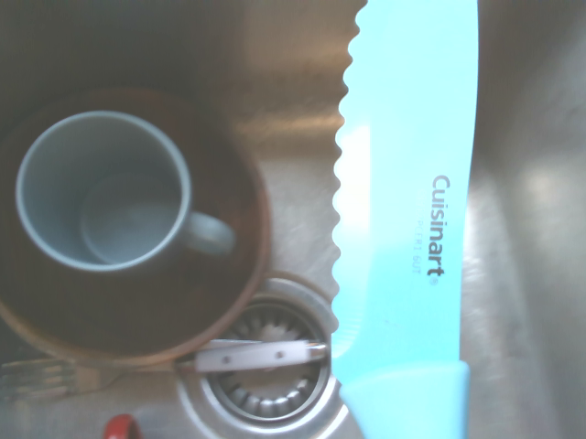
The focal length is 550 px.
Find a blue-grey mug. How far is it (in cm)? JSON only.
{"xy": [105, 192], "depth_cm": 35.8}
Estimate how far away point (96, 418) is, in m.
0.357
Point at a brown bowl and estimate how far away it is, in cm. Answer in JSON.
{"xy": [138, 321], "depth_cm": 35.3}
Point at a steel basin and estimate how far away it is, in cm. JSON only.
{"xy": [293, 183], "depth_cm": 40.1}
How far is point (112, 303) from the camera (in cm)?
35.5
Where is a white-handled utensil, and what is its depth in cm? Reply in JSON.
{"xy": [260, 356], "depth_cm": 36.2}
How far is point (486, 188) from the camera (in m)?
0.404
